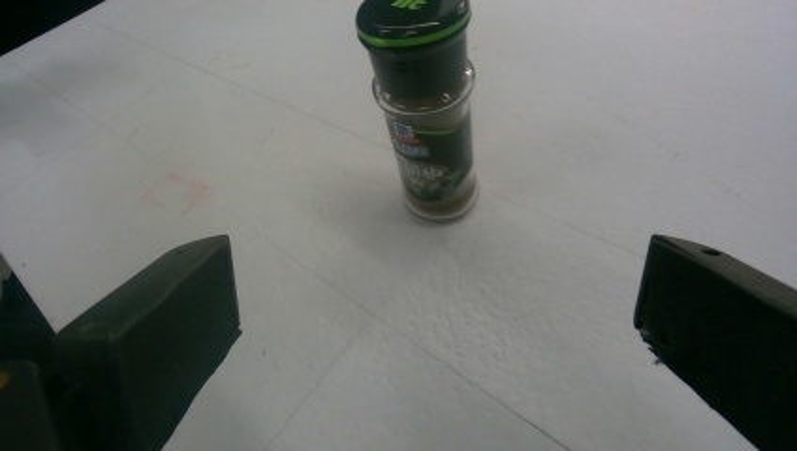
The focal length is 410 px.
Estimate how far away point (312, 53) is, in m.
0.342
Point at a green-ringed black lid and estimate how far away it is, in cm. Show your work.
Pixel: (399, 23)
Edge pixels: (358, 24), (467, 24)
Span in pixels = 467 − 358 = 109 px
True span ≈ 3.7 cm
Depth = focal length × true span / span in pixels = 410 × 3.7 / 109 = 13.9 cm
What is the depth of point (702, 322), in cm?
7.6
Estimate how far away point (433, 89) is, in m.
0.150
